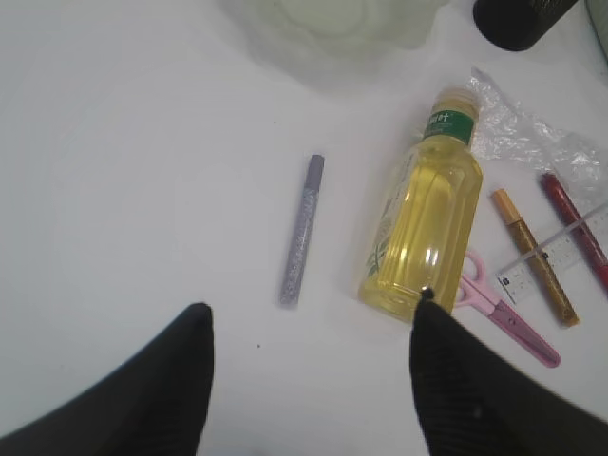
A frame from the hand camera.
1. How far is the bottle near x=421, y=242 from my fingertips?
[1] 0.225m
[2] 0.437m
[1]
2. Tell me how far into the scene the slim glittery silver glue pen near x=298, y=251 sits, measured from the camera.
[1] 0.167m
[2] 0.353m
[2]
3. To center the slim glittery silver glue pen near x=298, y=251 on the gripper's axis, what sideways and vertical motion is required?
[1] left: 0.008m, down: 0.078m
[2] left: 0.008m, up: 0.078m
[1]
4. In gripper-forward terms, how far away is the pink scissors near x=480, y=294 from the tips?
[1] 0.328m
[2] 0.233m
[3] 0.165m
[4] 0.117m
[2]
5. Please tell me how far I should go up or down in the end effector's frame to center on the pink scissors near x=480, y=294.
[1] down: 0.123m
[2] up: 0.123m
[1]
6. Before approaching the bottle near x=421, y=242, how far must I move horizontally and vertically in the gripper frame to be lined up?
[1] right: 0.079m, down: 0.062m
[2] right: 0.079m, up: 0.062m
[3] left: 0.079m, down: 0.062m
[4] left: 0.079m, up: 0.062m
[1]
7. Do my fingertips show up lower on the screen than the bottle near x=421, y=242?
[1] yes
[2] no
[1]
